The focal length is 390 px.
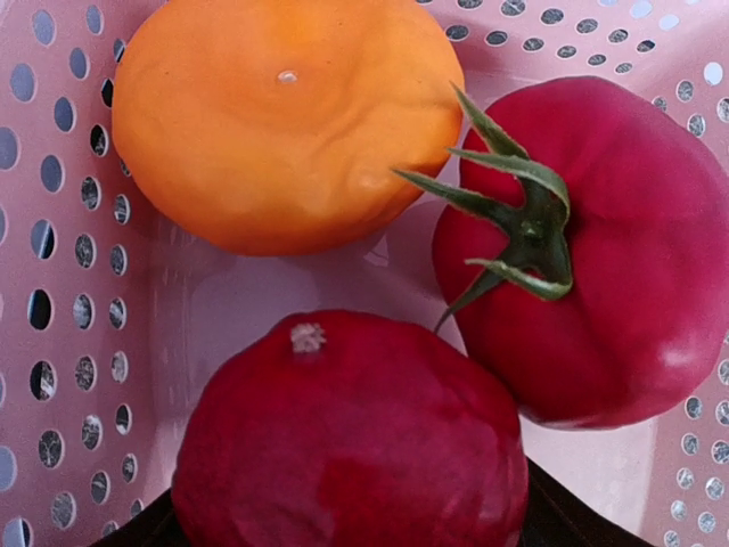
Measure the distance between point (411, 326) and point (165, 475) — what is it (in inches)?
3.92

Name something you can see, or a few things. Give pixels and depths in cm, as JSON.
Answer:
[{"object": "food", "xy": [342, 445], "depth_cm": 5.8}]

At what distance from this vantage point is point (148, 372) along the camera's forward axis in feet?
0.36

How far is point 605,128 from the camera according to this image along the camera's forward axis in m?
0.06

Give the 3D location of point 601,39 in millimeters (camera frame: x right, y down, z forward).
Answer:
(91, -87, 106)

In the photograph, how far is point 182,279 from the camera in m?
0.12

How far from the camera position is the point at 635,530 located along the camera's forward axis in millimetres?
119

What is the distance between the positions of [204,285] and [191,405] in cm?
3.9

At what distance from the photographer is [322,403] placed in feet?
0.20

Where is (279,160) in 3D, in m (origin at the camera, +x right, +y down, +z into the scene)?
(-0.014, -0.022, 0.072)

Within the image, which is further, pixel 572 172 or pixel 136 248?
pixel 136 248

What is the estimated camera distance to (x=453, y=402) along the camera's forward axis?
2.50 inches

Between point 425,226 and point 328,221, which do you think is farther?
point 425,226

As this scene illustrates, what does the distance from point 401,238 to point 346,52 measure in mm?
64

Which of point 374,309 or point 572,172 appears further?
point 374,309

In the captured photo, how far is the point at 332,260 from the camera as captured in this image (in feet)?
0.40

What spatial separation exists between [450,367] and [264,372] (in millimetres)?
34

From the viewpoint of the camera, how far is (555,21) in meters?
0.10
